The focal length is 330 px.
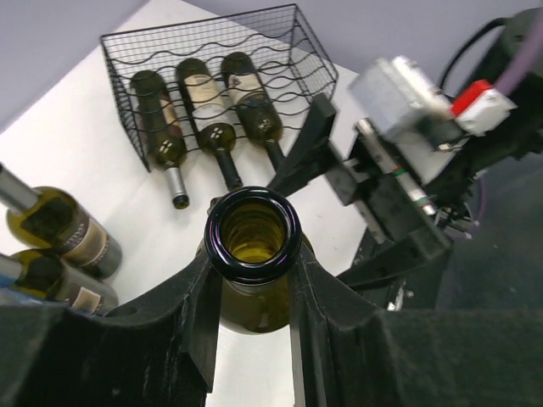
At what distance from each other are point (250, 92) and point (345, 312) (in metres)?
0.599

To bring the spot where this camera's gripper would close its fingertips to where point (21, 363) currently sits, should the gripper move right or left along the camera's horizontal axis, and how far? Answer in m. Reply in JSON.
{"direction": "left", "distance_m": 0.017}

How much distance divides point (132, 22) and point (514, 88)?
860mm

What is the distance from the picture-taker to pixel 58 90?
2.264 ft

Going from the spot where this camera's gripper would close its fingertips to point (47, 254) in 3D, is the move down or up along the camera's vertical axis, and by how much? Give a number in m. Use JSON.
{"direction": "down", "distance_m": 0.033}

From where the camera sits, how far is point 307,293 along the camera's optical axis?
87 mm

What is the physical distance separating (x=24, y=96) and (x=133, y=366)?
32.15 inches

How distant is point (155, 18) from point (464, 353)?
3.152 ft

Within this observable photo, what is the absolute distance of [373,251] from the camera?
23.68 inches

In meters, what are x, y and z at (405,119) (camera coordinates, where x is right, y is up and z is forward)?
(0.065, 0.044, 0.164)

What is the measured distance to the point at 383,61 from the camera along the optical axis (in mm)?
170

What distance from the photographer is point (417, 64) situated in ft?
2.411

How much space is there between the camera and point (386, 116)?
0.559ft

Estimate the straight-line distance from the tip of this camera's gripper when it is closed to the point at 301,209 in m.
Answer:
0.478

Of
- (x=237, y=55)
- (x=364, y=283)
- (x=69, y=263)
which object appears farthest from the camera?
(x=237, y=55)

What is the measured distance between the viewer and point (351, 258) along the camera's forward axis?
59.1cm

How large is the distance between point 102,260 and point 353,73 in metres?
0.668

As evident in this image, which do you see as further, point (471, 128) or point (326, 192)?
point (326, 192)

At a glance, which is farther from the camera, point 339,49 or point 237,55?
point 339,49

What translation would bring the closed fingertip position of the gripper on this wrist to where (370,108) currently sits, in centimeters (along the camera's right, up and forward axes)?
(5.8, 7.2, 2.8)

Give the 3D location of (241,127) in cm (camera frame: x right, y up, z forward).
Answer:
(-6.7, 16.6, 69.0)

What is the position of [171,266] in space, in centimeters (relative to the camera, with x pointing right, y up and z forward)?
(-17.0, -9.9, 55.4)

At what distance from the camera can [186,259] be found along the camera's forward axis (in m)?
0.560

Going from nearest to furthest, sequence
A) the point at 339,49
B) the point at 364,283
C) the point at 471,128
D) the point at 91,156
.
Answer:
the point at 471,128, the point at 364,283, the point at 91,156, the point at 339,49

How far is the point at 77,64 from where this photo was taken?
0.726 metres

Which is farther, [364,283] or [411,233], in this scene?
[364,283]

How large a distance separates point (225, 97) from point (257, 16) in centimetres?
26.3
